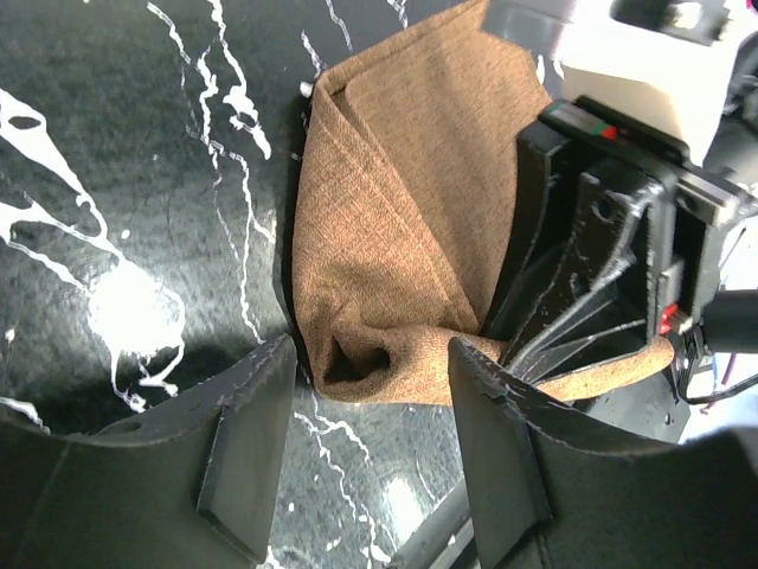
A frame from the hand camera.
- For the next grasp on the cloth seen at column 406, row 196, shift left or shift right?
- Right
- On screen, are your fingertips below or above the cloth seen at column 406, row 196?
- Below
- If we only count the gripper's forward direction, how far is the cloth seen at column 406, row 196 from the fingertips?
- Approximately 6.0 cm
